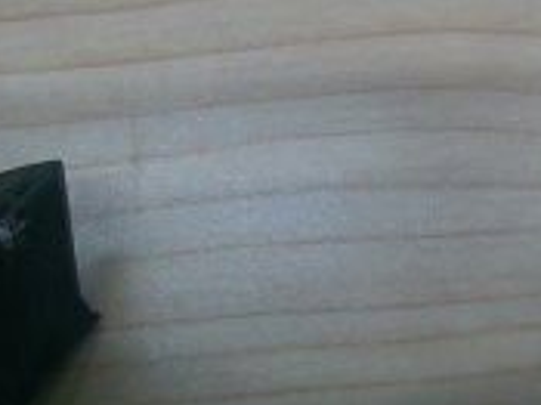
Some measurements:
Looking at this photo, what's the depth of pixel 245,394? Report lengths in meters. 0.096 meters
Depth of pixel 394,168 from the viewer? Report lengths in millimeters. 107 millimeters
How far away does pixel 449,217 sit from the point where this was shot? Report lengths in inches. 4.1 inches
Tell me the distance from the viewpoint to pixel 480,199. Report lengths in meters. 0.104 meters
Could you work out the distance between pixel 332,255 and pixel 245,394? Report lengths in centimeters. 2.4 centimeters
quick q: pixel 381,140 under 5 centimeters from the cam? Nope
